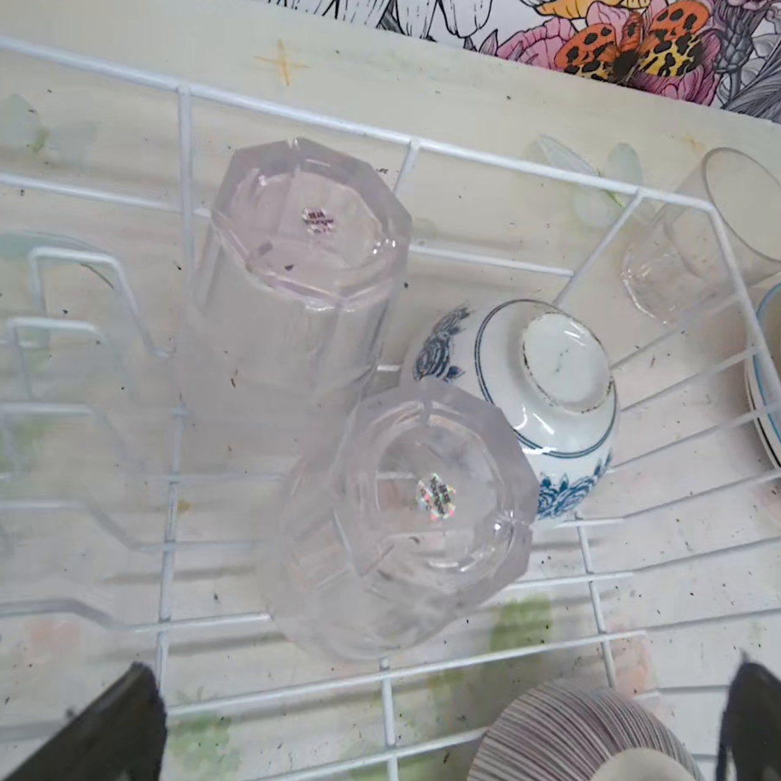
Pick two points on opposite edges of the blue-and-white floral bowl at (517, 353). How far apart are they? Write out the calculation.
Real span ≈ 9.7 cm
Opposite edges: (454, 308), (606, 468)
Span in pixels = √((606 - 454)² + (468 - 308)²) = 221 px
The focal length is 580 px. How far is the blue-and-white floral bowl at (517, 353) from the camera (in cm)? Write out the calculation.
Depth = focal length · real span / span in pixels = 580 · 9.7 / 221 = 25.5 cm
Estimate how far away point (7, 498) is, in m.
0.22
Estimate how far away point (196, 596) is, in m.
0.23
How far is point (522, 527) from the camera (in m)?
0.18
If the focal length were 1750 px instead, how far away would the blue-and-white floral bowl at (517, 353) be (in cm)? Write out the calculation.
Depth = focal length · real span / span in pixels = 1750 · 9.7 / 221 = 76.8 cm
